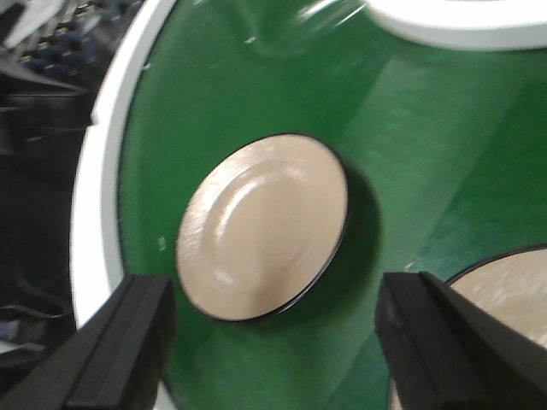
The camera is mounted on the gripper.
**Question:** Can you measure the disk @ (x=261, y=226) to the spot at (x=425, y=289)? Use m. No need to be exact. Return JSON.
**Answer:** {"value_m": 0.36}

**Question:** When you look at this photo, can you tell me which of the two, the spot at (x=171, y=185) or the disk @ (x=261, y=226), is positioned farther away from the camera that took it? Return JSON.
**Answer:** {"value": "spot at (x=171, y=185)"}

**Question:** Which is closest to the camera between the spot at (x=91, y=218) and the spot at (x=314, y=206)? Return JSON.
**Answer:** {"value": "spot at (x=314, y=206)"}

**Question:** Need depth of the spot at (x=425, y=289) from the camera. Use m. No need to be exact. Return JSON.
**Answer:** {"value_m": 0.11}

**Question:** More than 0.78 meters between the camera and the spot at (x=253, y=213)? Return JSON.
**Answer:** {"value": false}

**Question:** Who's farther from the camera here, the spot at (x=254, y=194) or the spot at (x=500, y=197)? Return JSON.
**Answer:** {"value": "spot at (x=254, y=194)"}

